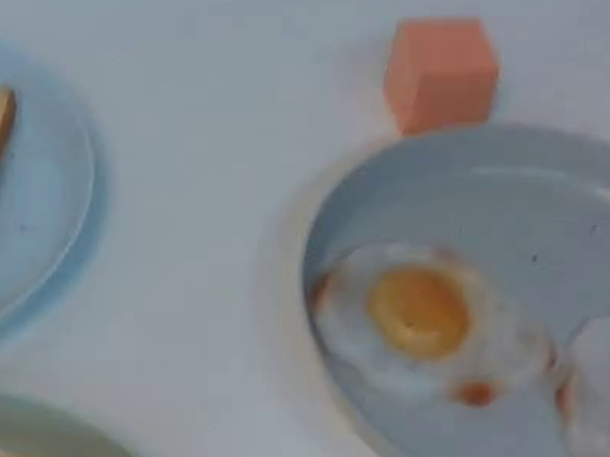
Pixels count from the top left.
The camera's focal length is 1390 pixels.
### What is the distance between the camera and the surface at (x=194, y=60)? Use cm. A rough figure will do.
Relative to the camera, the surface at (x=194, y=60) sits at a depth of 61 centimetres.

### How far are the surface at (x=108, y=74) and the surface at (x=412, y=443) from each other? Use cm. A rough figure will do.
Measured in 3D, the distance from the surface at (x=108, y=74) to the surface at (x=412, y=443) is 22 centimetres.

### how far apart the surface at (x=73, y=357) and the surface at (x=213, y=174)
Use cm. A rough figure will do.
The surface at (x=73, y=357) and the surface at (x=213, y=174) are 11 centimetres apart.

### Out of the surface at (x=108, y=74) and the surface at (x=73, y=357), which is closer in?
For the surface at (x=108, y=74) versus the surface at (x=73, y=357), closer to the camera is the surface at (x=73, y=357).

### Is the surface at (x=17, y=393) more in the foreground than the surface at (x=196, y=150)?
Yes

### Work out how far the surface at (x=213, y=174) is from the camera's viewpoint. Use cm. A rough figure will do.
Along the camera's viewing axis, the surface at (x=213, y=174) is 56 centimetres out.

